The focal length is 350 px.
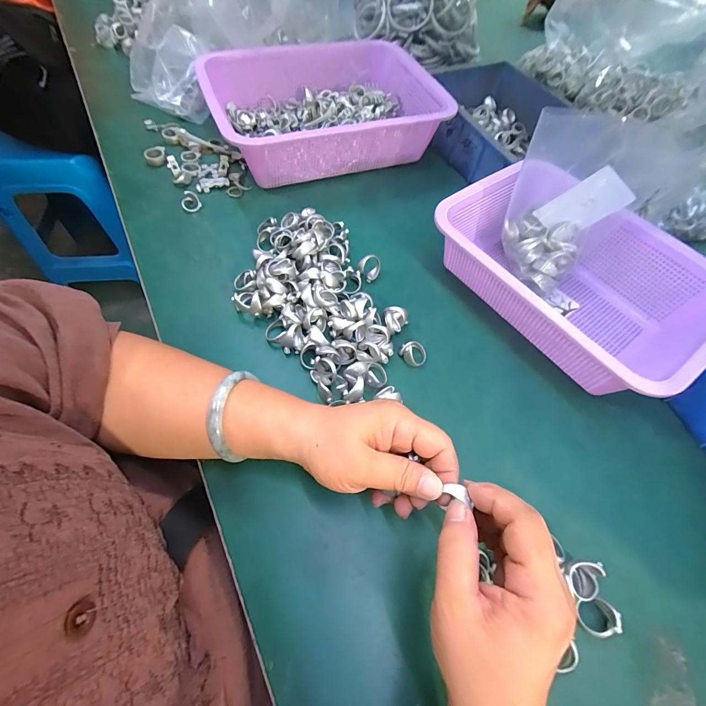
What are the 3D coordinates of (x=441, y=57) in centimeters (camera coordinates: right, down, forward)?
(14.9, -49.8, 59.2)

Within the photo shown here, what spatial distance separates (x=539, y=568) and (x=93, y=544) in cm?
21.5

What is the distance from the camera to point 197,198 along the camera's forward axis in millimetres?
434

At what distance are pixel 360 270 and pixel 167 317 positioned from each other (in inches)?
8.21

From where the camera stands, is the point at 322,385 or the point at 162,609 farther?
the point at 322,385

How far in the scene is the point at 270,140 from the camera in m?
0.381

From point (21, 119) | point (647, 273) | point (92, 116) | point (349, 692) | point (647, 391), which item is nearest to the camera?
point (349, 692)

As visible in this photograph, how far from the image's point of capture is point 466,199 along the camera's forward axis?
38.0 cm

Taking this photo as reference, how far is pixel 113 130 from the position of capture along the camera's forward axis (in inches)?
19.76

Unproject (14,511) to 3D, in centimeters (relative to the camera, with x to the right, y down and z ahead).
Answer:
(-14.4, 6.7, 14.9)

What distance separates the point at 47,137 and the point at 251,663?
3.575 ft

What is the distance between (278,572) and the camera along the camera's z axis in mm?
256

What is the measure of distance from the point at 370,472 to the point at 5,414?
0.198 meters

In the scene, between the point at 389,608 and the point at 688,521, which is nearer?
the point at 389,608

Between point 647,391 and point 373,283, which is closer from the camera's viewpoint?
point 647,391

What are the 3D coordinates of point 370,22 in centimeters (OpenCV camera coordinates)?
(2.8, -53.9, 57.3)

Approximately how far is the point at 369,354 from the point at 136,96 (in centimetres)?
54.8

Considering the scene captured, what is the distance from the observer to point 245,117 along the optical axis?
50.5 centimetres

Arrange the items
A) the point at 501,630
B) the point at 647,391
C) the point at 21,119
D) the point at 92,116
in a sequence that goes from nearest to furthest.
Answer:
the point at 501,630, the point at 647,391, the point at 92,116, the point at 21,119

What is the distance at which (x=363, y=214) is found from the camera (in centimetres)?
45.6

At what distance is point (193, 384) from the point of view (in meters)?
0.259

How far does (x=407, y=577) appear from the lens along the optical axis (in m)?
0.258

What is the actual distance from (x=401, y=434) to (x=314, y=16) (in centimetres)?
82.0
